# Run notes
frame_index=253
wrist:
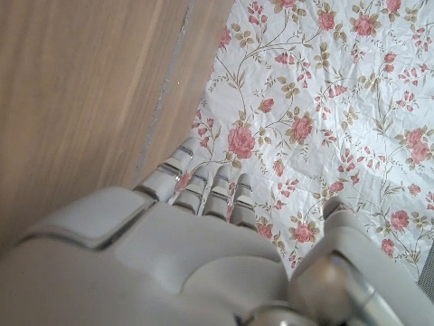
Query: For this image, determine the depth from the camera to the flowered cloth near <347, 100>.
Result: 56.4 centimeters
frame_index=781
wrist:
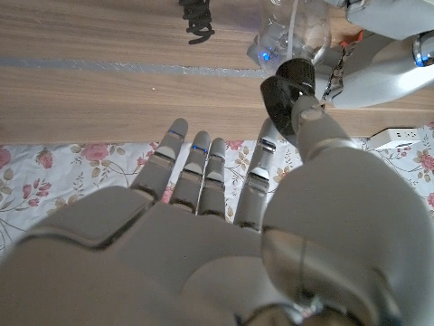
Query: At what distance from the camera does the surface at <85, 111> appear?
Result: 41.3 centimeters
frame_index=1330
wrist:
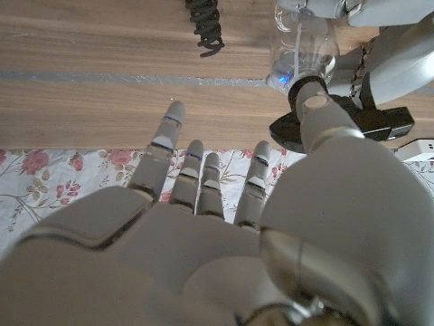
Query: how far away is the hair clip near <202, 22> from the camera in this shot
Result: 21.8 centimeters
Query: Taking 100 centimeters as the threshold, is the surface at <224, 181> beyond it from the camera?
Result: No
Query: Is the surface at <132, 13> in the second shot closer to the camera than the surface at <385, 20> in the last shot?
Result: No
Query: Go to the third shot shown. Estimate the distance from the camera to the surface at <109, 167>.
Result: 57.9 centimeters
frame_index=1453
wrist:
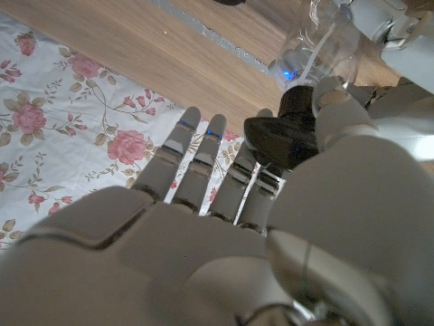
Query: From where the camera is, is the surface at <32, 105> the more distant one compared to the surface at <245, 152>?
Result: Yes
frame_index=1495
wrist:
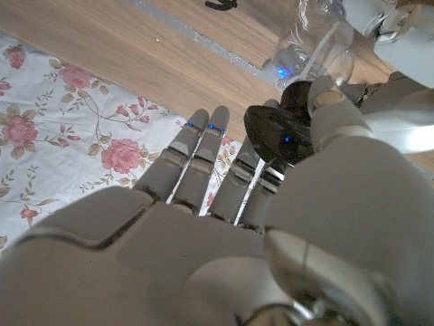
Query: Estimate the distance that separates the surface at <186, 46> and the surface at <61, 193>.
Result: 38.7 centimeters
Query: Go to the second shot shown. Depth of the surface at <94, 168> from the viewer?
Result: 54.1 centimeters
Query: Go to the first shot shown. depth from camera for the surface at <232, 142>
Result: 56.3 centimeters
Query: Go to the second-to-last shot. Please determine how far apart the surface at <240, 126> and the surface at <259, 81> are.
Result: 18.8 centimeters
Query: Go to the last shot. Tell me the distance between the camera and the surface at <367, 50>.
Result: 23.4 centimeters
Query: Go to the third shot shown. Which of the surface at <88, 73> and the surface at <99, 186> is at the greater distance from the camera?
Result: The surface at <99, 186>
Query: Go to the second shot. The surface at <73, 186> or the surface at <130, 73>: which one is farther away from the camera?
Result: The surface at <73, 186>
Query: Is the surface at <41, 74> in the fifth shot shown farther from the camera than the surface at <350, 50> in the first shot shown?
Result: No
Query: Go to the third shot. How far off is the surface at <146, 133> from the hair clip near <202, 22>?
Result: 33.1 centimeters
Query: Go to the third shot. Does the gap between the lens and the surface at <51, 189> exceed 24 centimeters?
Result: Yes
